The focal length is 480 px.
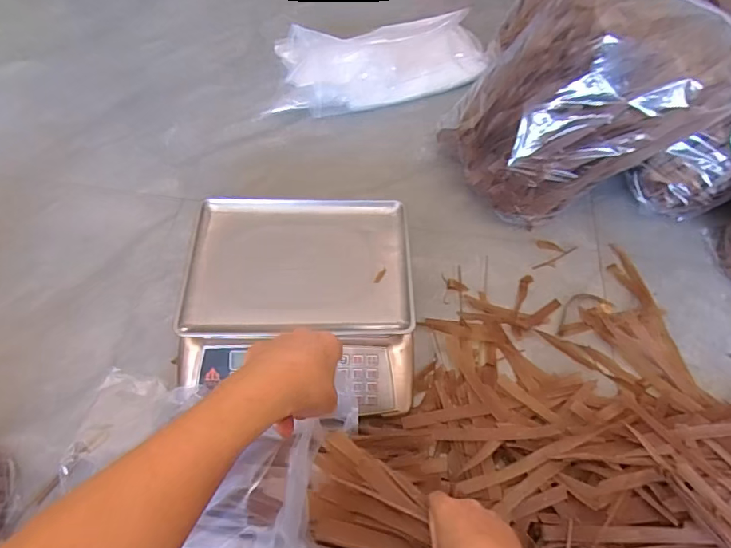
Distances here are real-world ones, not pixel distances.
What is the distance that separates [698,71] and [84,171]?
1011 millimetres

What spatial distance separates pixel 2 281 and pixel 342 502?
2.312ft

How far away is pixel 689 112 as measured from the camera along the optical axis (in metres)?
0.688

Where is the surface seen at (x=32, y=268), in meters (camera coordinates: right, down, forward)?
(-0.553, -0.009, 0.808)

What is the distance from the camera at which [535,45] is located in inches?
29.03

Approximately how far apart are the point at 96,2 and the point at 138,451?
1.428m

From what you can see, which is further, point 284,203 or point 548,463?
point 284,203

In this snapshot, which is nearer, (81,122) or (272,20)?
(81,122)

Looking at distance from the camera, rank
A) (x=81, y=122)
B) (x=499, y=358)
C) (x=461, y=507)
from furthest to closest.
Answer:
(x=81, y=122), (x=499, y=358), (x=461, y=507)

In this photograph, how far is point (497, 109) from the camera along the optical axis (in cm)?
79.6

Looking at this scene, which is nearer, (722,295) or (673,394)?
(673,394)

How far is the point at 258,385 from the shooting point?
0.295 meters

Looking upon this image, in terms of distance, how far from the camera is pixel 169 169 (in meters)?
0.912

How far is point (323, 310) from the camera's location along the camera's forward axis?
2.264ft

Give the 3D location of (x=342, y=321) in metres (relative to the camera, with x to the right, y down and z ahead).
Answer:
(-0.032, 0.066, 0.671)

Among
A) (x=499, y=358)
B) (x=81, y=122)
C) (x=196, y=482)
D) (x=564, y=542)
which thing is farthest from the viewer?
(x=81, y=122)

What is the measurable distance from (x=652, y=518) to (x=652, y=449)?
3.34 inches

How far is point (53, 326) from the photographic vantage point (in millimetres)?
756

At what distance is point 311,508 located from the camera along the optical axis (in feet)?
1.413

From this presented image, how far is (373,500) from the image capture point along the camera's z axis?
0.427 metres

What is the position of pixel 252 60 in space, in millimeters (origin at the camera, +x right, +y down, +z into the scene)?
(-249, -474, 1066)

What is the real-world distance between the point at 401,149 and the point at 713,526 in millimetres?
768

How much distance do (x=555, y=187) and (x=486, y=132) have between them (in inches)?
5.98
